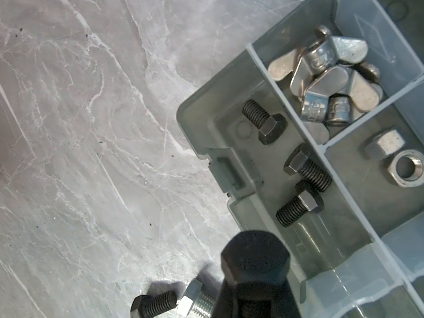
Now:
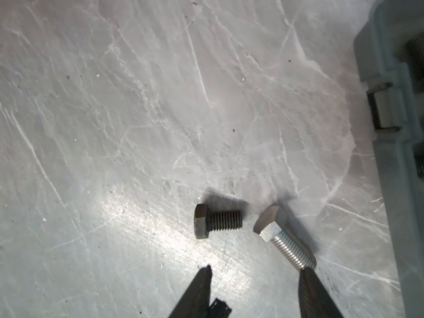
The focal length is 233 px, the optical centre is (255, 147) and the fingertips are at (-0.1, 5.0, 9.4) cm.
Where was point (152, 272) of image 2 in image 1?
out of view
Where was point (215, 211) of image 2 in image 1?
[152, 298]
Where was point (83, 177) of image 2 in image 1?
[61, 300]
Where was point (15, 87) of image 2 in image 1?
[8, 246]
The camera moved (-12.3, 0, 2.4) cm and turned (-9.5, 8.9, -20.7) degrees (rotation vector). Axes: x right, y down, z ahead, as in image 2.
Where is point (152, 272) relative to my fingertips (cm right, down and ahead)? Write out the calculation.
In image 1: out of view, so can't triangulate
Estimated depth: about 19.0 cm
Right of the camera: about -8.4 cm
Down from the camera: about 9.6 cm
From the fingertips = (right, down, depth) - fingertips = (-8.4, 9.6, 19.0) - (-0.1, 5.0, 9.4) = (-8.3, 4.6, 9.6) cm
Between the fingers? no
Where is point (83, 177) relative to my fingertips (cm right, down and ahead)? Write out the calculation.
In image 1: (61, 300)
Lens distortion: small
Corrected for the turn = (61, 300) rotated by (9.5, -8.9, 20.7) degrees = (-33, 182)
Shift in x = -33 - 83 = -116 px
Pixels from centre = -33 - 255 = -288 px
Depth = (focal length * move right - pixels from centre * move ahead) / shift = (233 * (-12.3) - (-288) * 2.4) / (-116) = (-2865.9 - (-691.2)) / (-116) = -2174.7 / (-116) = 18.7 cm
Right of the camera = (x - centre x) * depth / focal length = (83 - 255) * 18.7 / 233 = -13.8 cm
Down from the camera = (y - centre y) * depth / focal length = (177 - 147) * 18.7 / 233 = 2.4 cm
From the fingertips = (right, down, depth) - fingertips = (-13.8, 2.4, 18.7) - (-0.1, 5.0, 9.4) = (-13.7, -2.6, 9.3) cm
Between the fingers? no
